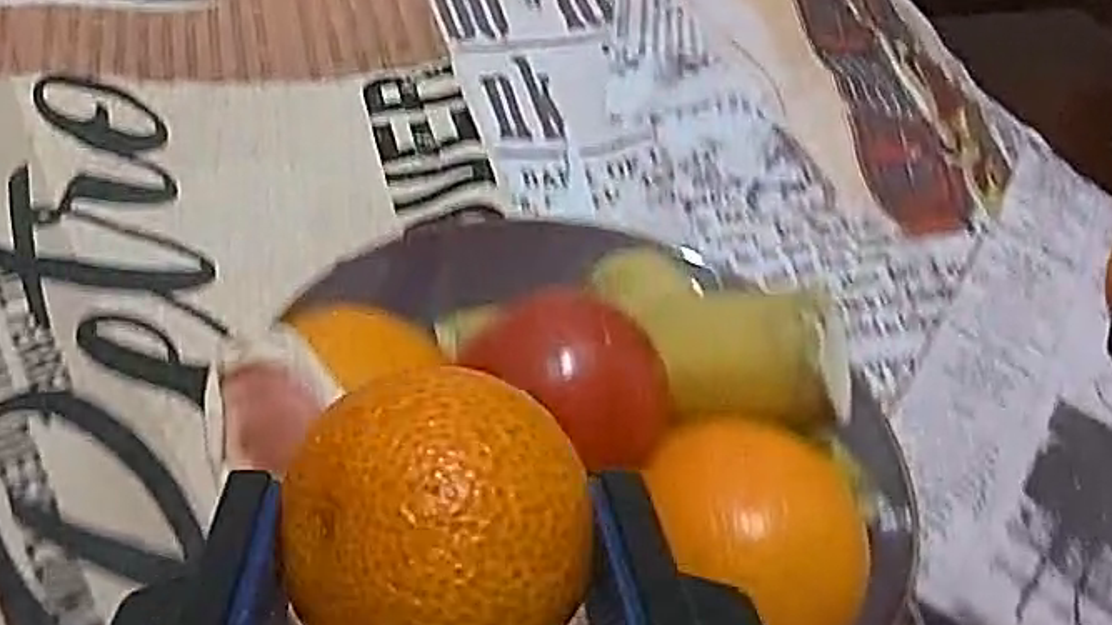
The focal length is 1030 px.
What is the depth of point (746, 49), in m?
0.446
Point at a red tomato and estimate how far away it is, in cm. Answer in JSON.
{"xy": [582, 355], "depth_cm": 22.0}
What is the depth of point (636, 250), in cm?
31.8
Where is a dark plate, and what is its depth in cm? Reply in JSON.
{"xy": [434, 272], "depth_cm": 32.7}
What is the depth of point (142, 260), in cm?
35.3
